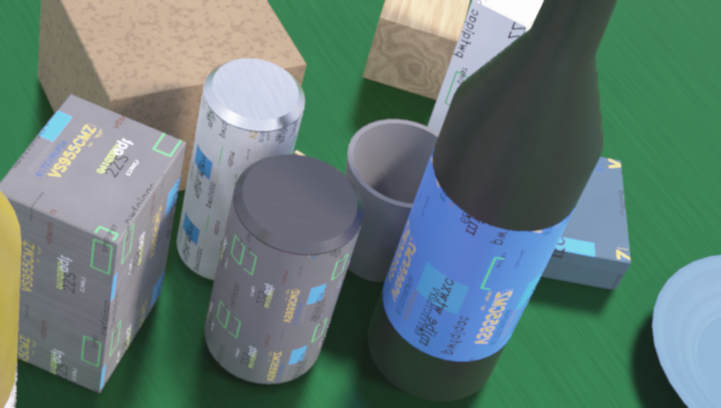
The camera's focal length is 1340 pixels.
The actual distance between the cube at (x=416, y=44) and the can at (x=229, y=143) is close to 23.6 cm.
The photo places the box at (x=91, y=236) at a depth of 62.2 cm.
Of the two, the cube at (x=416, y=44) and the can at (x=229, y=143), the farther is the cube.
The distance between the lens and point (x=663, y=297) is 81.6 cm.
